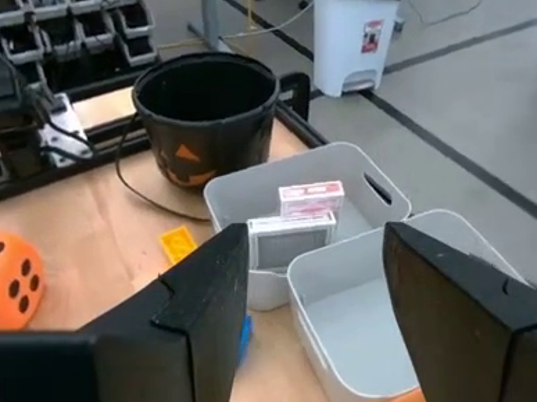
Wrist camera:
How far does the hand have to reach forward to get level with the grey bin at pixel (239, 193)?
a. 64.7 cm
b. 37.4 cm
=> b
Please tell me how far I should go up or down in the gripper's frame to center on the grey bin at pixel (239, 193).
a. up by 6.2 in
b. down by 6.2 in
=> b
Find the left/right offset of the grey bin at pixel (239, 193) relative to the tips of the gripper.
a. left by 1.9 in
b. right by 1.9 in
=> a
